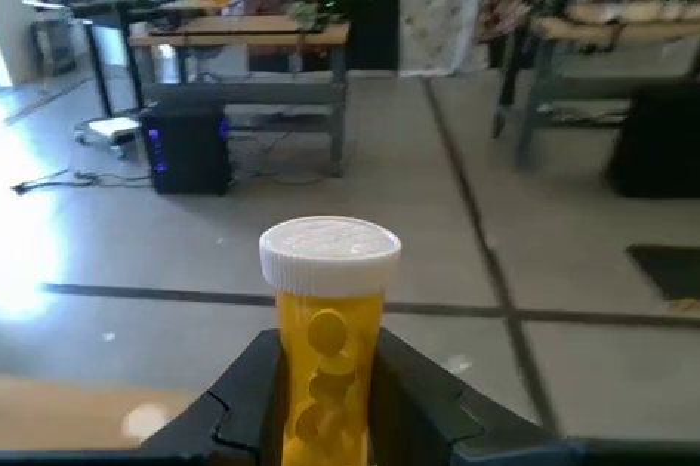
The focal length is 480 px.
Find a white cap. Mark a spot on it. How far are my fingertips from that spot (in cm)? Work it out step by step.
Where the fingertips would meet: pixel (326, 348), depth ≈ 10.9 cm
White cap: pixel (327, 253), depth ≈ 8.7 cm
Forward = object depth - fingertip depth = 8.7 - 10.9 = -2.2 cm
Right of the fingertips ≈ -0.2 cm
Down from the fingertips ≈ -2.1 cm
Distance = √(forward² + right² + down²) = √((-2.2)² + (-0.2)² + (-2.1)²) = 3.0 cm
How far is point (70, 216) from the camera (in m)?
2.80
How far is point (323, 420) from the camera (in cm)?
9.3
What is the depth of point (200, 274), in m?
2.30
